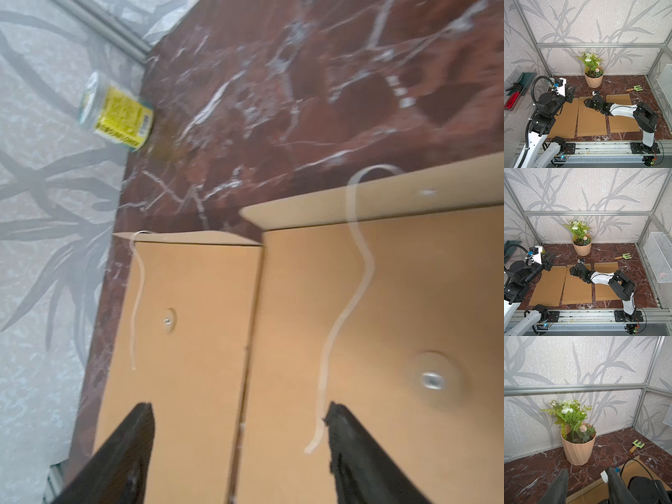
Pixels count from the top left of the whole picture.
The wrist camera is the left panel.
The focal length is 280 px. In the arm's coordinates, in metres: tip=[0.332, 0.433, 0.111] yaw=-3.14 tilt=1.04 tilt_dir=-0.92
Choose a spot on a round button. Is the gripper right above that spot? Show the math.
Round button: at (433, 380)
Spot straight below the gripper: (363, 388)
Gap right in the image: about 0.035 m
Gap up in the image: about 0.007 m
Image right, in the arm's axes = (cos(yaw), sin(yaw)) = (cos(-3.14), sin(-3.14)) = (-1.000, -0.002)
Image up, in the arm's axes = (-sin(yaw), cos(yaw)) = (0.002, -1.000)
Move = gap right * image right + gap up * image up = 0.035 * (-1.000, -0.002) + 0.007 * (0.002, -1.000) = (-0.035, -0.007) m
New position = tip + move = (0.332, 0.433) + (-0.035, -0.007) = (0.297, 0.426) m
Length of the move = sqrt((-0.035)^2 + (-0.007)^2) = 0.036 m
Lined up (within 0.02 m)? 0.036 >= 0.02, so no
